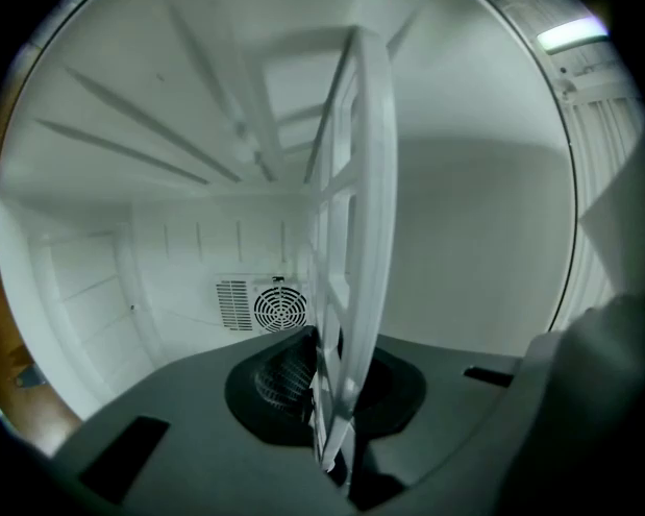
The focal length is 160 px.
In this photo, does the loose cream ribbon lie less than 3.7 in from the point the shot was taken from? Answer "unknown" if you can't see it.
unknown
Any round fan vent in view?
yes
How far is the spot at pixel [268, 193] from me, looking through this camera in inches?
around 7.2 in
